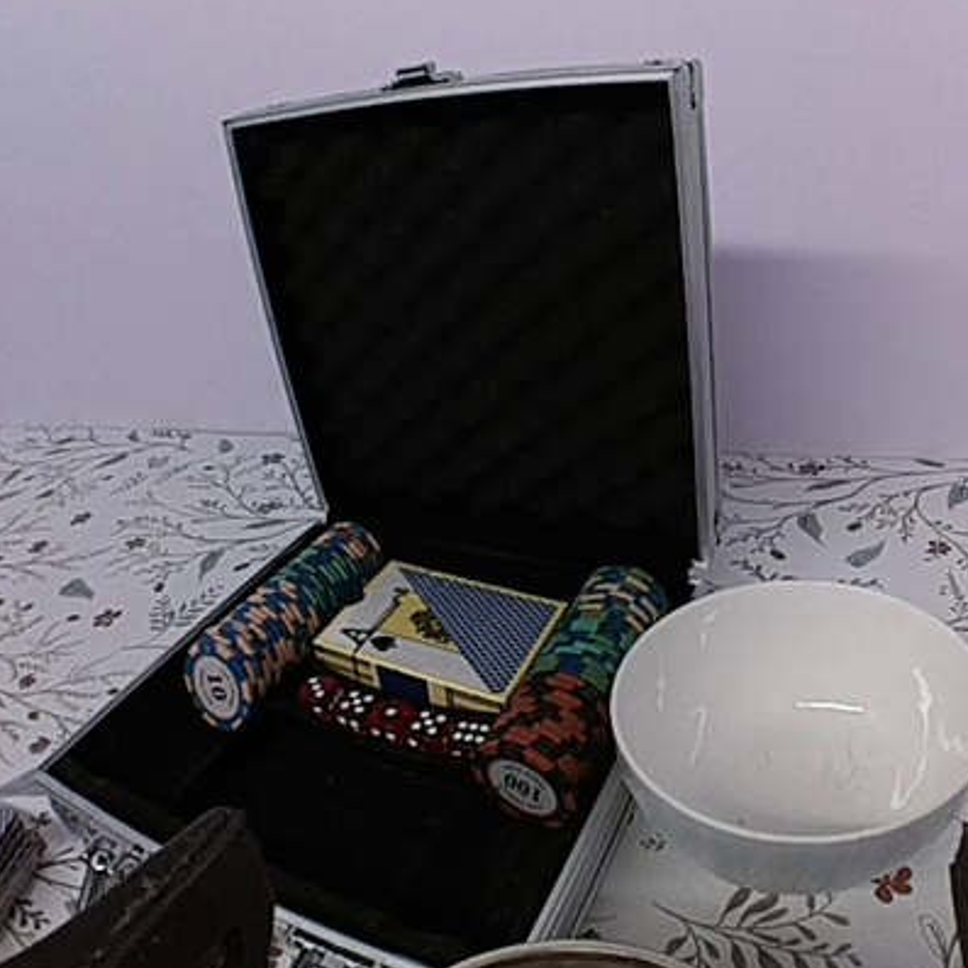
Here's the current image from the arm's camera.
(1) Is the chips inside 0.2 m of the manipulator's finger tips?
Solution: nope
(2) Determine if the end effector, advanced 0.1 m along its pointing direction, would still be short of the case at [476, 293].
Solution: yep
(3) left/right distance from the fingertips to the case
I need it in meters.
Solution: 0.049 m left
